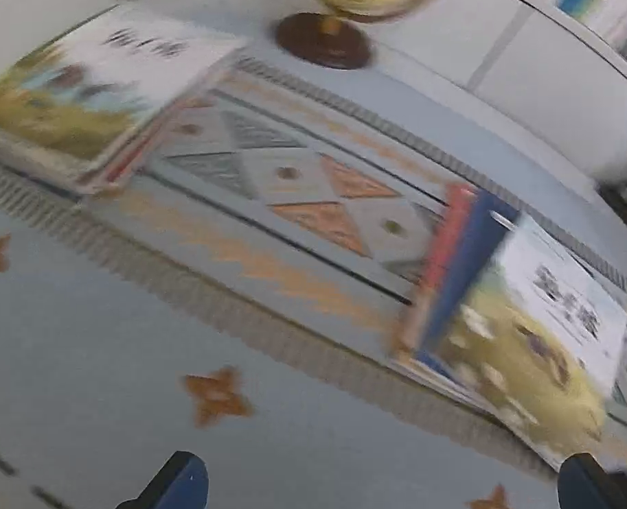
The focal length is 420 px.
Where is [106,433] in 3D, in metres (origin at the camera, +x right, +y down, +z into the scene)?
(-0.122, 0.093, 0.204)

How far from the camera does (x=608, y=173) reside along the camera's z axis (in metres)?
0.546

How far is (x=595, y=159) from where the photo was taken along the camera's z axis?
1.785ft

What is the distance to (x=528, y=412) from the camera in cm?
26.2

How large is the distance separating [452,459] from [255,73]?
417 mm

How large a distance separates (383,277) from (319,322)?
6.8cm

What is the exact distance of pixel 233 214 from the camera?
316mm

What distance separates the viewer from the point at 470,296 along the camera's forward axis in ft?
1.033

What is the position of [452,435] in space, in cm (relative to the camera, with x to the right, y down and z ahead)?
(9.3, 12.1, 25.5)

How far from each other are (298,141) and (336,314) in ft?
0.582

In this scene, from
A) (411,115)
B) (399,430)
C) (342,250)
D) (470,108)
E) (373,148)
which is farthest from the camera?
(470,108)

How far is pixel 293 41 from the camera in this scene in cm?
48.1

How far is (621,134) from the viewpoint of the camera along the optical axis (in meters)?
0.495

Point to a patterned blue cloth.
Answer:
(314, 438)

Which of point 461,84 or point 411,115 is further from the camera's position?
point 461,84

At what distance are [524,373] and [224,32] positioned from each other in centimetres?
50.6

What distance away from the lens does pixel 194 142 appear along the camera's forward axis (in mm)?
349

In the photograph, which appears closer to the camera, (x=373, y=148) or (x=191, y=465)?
(x=191, y=465)
